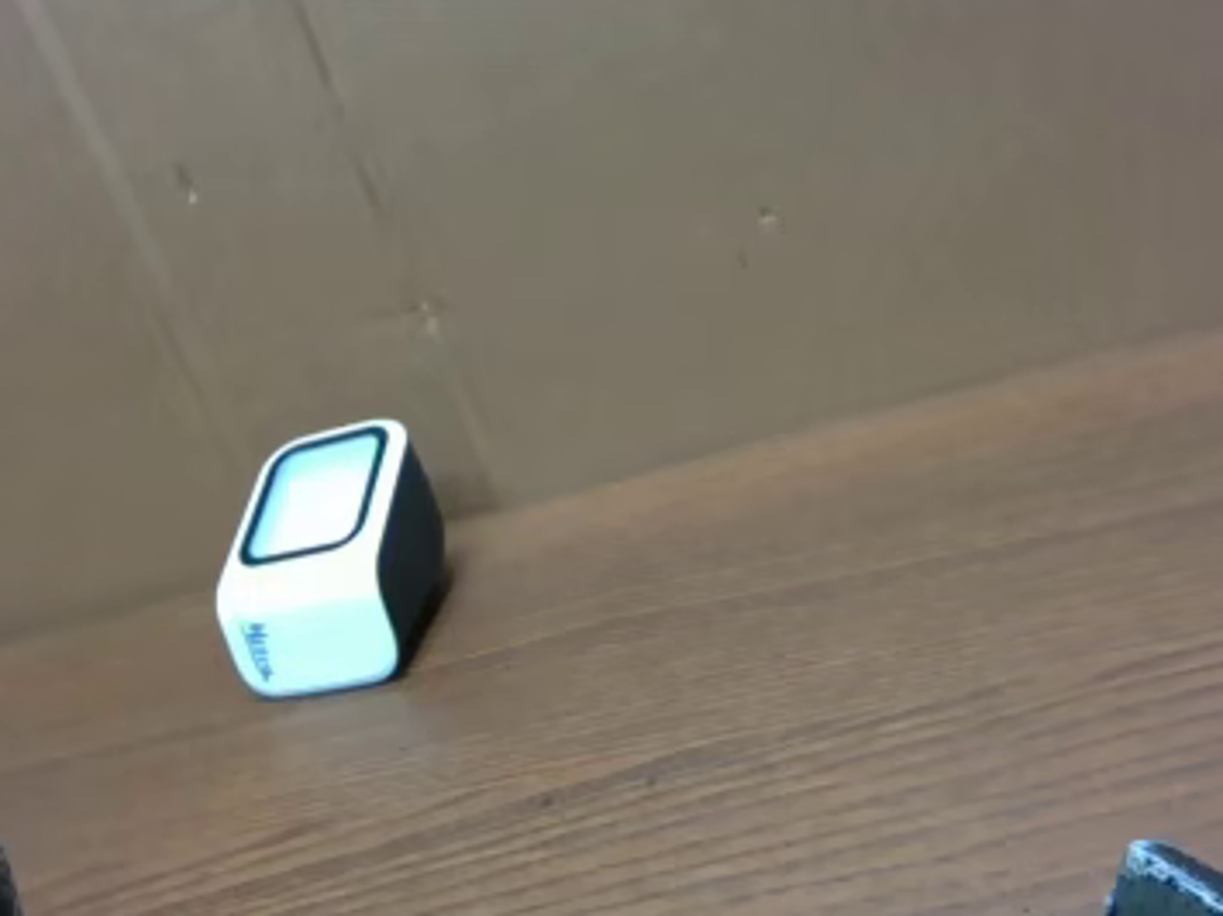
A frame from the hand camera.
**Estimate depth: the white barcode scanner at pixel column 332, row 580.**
About 0.513 metres

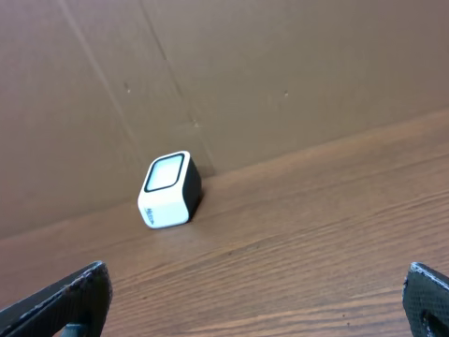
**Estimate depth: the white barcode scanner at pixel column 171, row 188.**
About 0.514 metres

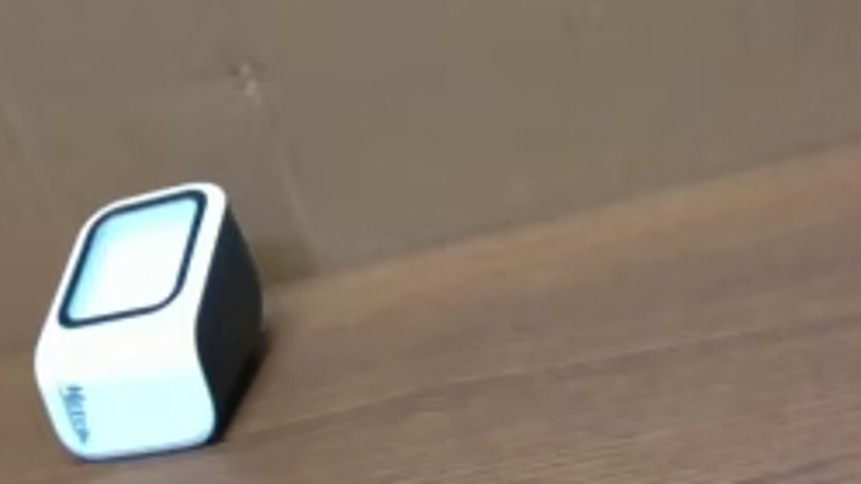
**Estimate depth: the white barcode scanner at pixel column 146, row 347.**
About 0.514 metres

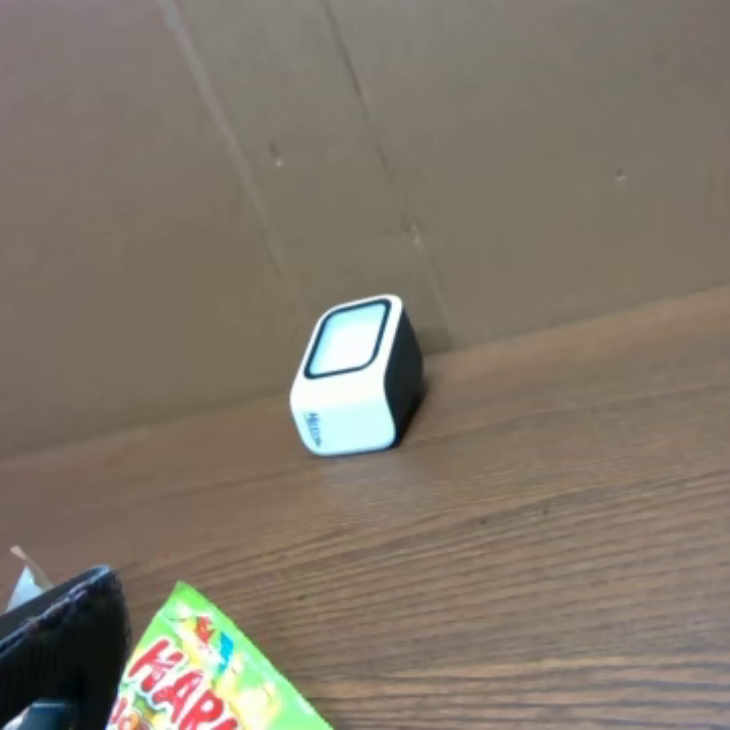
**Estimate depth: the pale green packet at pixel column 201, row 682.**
About 0.318 metres

